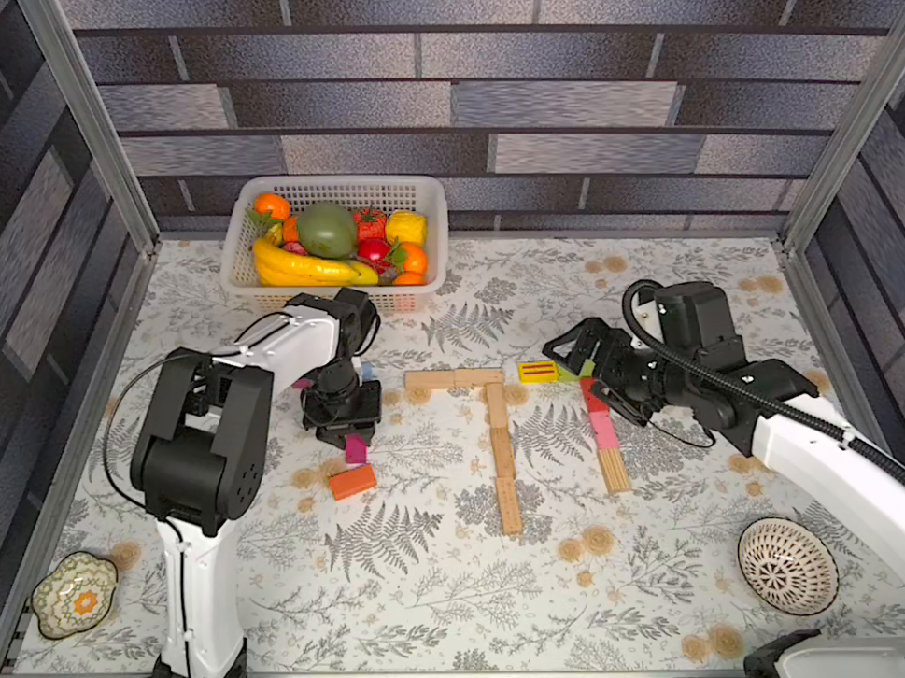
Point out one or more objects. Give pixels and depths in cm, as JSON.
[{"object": "wood block near blue", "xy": [496, 395], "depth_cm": 101.7}, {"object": "pink block", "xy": [605, 436], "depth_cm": 97.4}, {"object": "green toy mango", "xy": [328, 231], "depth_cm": 110.3}, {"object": "orange toy fruit", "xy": [275, 204], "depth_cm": 115.1}, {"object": "white perforated bowl", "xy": [785, 562], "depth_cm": 84.9}, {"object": "white plastic basket", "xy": [427, 194], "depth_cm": 117.1}]
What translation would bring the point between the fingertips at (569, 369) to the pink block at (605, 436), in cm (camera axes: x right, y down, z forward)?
7.9, 11.1, 14.0
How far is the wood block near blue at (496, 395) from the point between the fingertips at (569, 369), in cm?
20.7
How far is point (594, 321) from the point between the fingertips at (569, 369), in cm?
10.8
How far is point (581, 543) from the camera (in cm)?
88.5
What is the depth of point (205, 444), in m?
0.560
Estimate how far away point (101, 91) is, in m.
1.047
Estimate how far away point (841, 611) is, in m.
0.828
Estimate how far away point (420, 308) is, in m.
1.123
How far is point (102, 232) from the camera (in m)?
1.130
